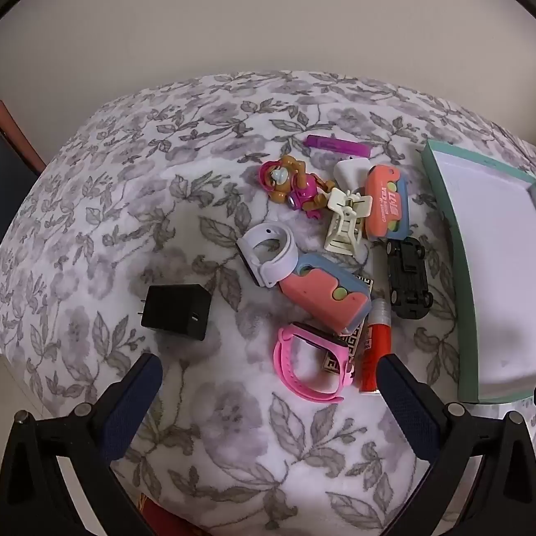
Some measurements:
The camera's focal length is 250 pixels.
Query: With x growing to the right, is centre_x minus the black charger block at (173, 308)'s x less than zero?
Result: No.
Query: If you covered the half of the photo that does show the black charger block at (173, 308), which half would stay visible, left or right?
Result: Right.
